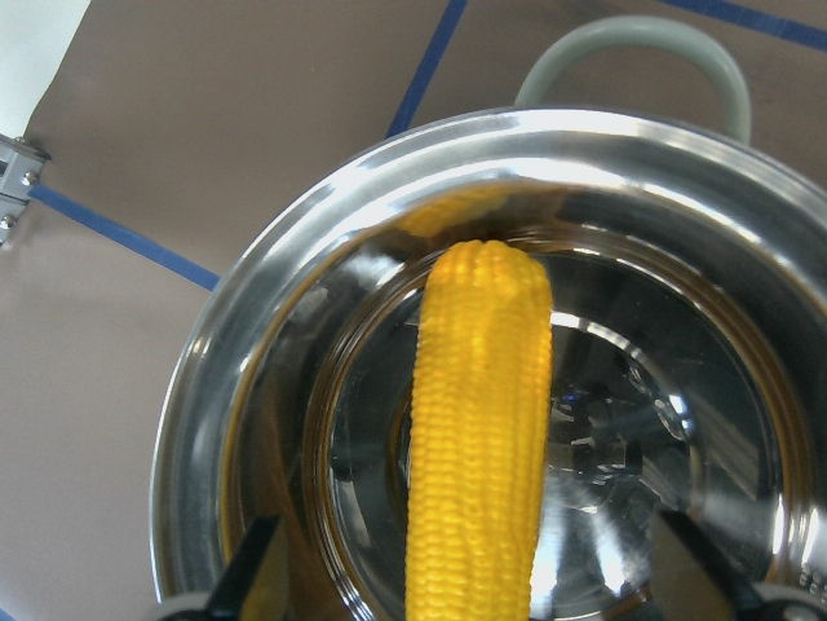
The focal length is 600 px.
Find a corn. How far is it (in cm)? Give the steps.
Pixel: (483, 355)
Edges: (412, 429), (546, 436)
Span in pixels = √((546 - 412)² + (436 - 429)²) = 134 px
Physical span ≈ 5.0 cm
Depth = focal length · physical span / span in pixels = 600 · 5.0 / 134 = 22.4 cm
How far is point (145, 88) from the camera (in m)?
0.374
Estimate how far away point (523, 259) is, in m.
0.219
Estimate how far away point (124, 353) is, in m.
0.359
